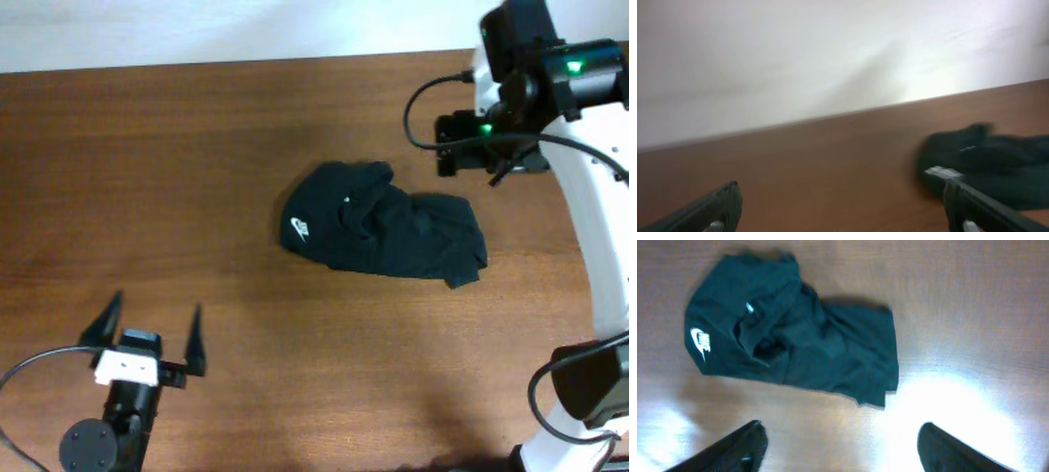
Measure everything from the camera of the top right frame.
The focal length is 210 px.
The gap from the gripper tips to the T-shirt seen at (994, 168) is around 0.406 m.
